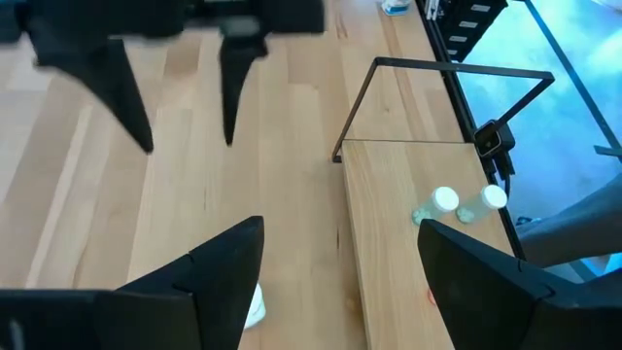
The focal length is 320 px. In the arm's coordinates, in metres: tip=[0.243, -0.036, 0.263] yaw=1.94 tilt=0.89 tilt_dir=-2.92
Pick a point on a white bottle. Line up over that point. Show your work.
White bottle: at (489, 200)
Spot straight below the gripper: (280, 320)
Offset right in the picture ≈ 0.207 m
Offset up in the picture ≈ 0.109 m
Picture right, in the arm's axes = (cos(yaw), sin(yaw)) = (cos(1.94), sin(1.94)) = (-0.361, 0.933)
Picture up, in the arm's axes = (-sin(yaw), cos(yaw)) = (-0.933, -0.361)
Move = offset right * picture right + offset up * picture up = 0.207 * (-0.361, 0.933) + 0.109 * (-0.933, -0.361) = (-0.176, 0.154) m
Goal = tip + move = (0.243, -0.036) + (-0.176, 0.154) = (0.067, 0.118) m
Distance to move = sqrt((-0.176)^2 + 0.154^2) = 0.234 m
Lined up to begin with (within 0.02 m)? 0.234 >= 0.02, so no
